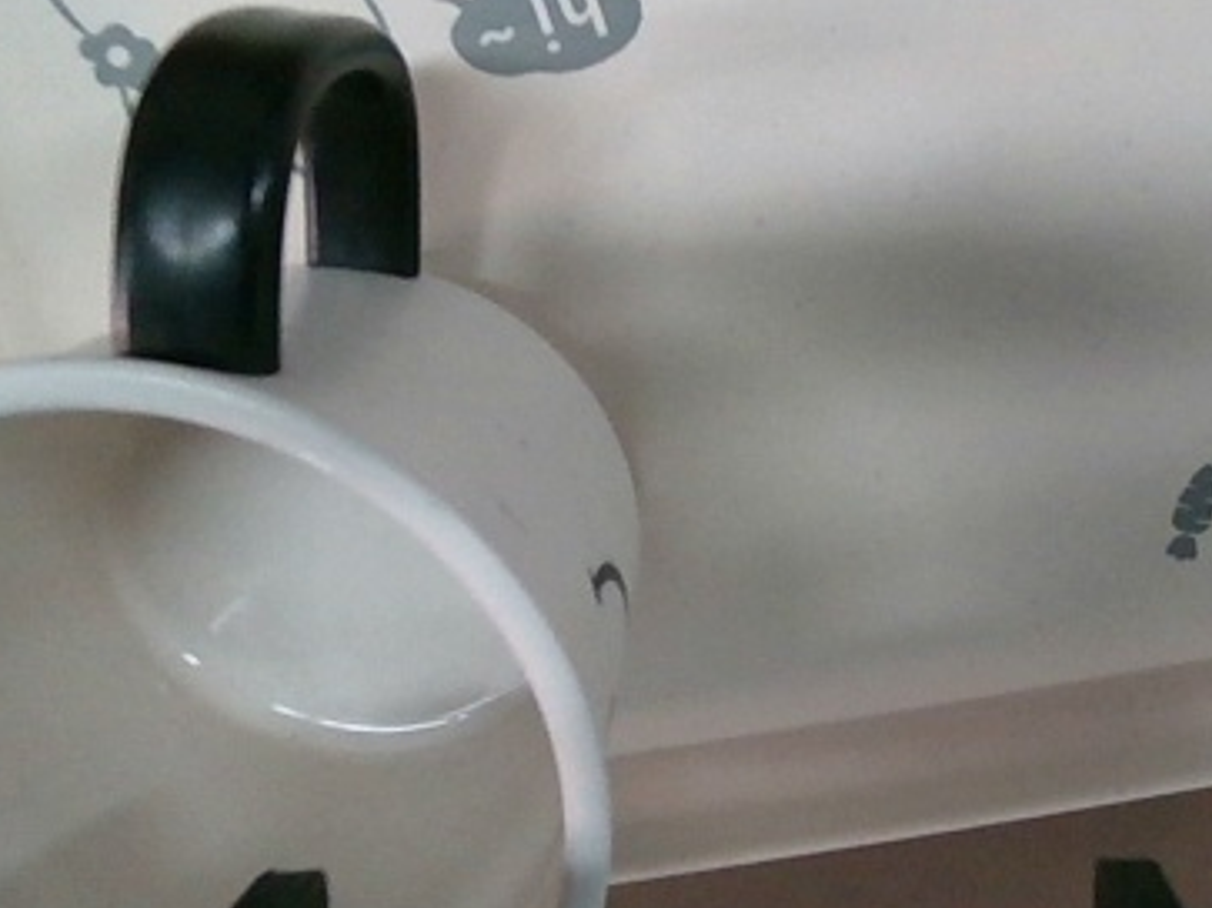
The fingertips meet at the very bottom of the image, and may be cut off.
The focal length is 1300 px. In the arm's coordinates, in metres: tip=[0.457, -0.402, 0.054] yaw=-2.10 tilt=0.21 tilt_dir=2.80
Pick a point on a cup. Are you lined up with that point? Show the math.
Cup: pixel (91, 692)
Going straight down, the gripper lands at: (726, 667)
Gap right in the image: about -0.088 m
Gap up in the image: about 0.018 m
Image right, in the arm's axes = (cos(yaw), sin(yaw)) = (cos(-2.10), sin(-2.10)) = (-0.505, -0.863)
Image up, in the arm's axes = (-sin(yaw), cos(yaw)) = (0.863, -0.505)
Move = gap right * image right + gap up * image up = -0.088 * (-0.505, -0.863) + 0.018 * (0.863, -0.505) = (0.060, 0.067) m
New position = tip + move = (0.457, -0.402) + (0.060, 0.067) = (0.517, -0.335) m
Length of the move = sqrt(0.060^2 + 0.067^2) = 0.090 m
Lined up (within 0.02 m)? 0.090 >= 0.02, so no
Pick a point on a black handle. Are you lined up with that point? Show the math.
Black handle: pixel (262, 191)
Going straight down, the gripper lands at: (726, 667)
Gap right in the image: about -0.041 m
Gap up in the image: about 0.092 m
Image right, in the arm's axes = (cos(yaw), sin(yaw)) = (cos(-2.10), sin(-2.10)) = (-0.505, -0.863)
Image up, in the arm's axes = (-sin(yaw), cos(yaw)) = (0.863, -0.505)
Move = gap right * image right + gap up * image up = -0.041 * (-0.505, -0.863) + 0.092 * (0.863, -0.505) = (0.100, -0.011) m
New position = tip + move = (0.457, -0.402) + (0.100, -0.011) = (0.557, -0.413) m
Length of the move = sqrt(0.100^2 + (-0.011)^2) = 0.101 m
Lined up (within 0.02 m)? 0.101 >= 0.02, so no
